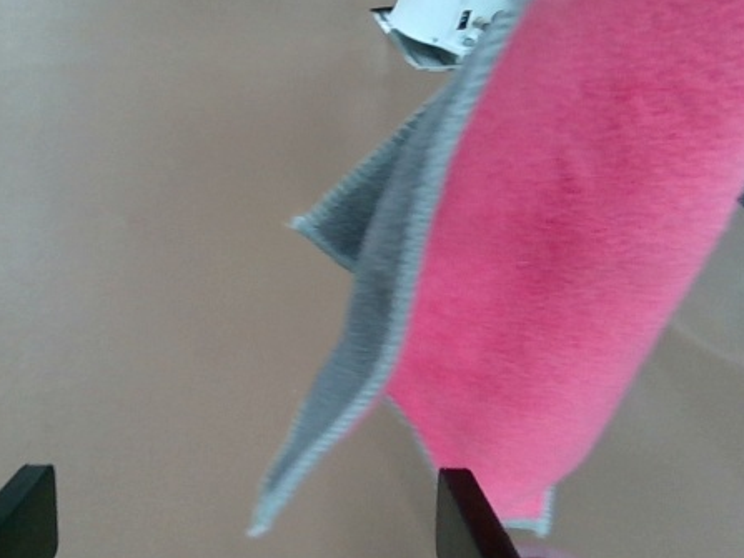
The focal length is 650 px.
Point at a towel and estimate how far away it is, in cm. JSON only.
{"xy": [586, 247], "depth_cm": 19.2}
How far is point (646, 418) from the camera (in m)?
0.483
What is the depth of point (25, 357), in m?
0.464
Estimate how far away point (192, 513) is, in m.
0.396
